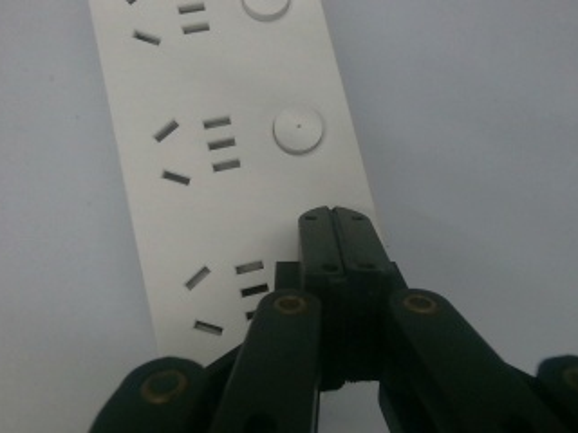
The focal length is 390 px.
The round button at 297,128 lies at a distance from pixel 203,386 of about 0.074 meters.
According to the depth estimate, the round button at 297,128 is 0.111 meters from the camera.
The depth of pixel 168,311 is 0.103 meters.
